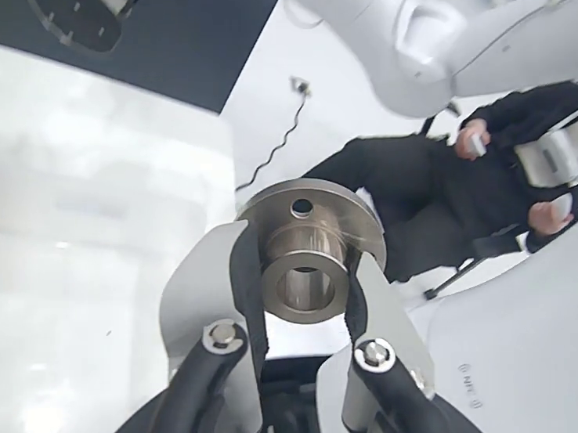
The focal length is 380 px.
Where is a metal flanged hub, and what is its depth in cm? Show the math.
Pixel: (311, 224)
Endpoints: (298, 180), (336, 314)
Size in pixels = √((336 - 298)² + (314 - 180)²) = 139 px
Physical size ≈ 4.9 cm
Depth = focal length · physical size / size in pixels = 380 · 4.9 / 139 = 13.4 cm
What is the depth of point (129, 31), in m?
0.985
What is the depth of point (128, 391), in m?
0.349
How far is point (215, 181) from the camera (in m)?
0.519
